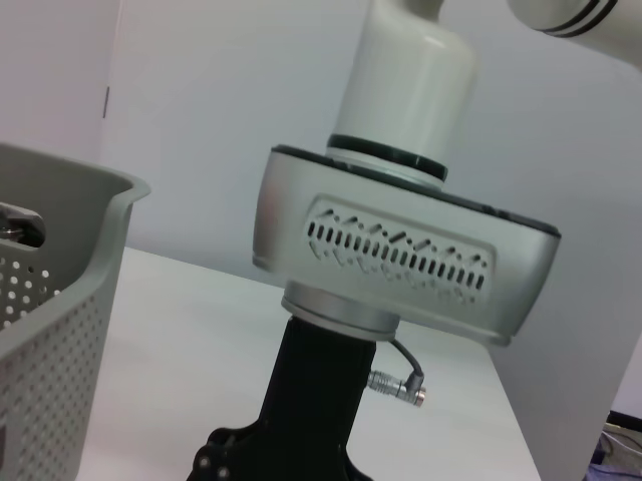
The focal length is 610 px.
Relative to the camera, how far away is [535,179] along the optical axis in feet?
2.67

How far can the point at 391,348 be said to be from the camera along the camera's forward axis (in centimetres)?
72.7

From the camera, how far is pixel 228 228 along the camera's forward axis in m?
0.89

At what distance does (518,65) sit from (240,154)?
0.39 m

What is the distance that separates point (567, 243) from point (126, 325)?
57.0 centimetres

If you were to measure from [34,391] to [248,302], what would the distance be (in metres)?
0.50

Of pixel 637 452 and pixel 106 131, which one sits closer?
pixel 106 131

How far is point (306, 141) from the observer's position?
85.2cm

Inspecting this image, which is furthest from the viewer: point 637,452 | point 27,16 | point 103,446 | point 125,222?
point 637,452

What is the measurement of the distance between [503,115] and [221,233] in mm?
421

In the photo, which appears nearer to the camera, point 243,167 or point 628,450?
point 243,167

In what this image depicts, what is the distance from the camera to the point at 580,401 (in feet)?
2.82

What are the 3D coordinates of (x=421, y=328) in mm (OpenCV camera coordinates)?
(144, 112, 819)

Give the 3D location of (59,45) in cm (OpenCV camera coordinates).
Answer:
(-33.9, -26.6, 82.3)

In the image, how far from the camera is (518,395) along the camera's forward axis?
869 mm

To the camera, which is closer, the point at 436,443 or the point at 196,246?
the point at 436,443

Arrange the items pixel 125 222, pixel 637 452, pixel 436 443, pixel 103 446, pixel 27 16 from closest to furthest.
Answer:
pixel 125 222, pixel 103 446, pixel 436 443, pixel 27 16, pixel 637 452

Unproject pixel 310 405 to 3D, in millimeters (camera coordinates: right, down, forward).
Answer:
(-2, 67, 255)

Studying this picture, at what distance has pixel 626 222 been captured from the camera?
80.5cm

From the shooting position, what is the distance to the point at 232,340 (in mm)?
642

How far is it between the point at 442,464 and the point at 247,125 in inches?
20.70

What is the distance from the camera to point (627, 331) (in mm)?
832

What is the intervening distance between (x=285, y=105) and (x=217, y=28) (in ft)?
0.44
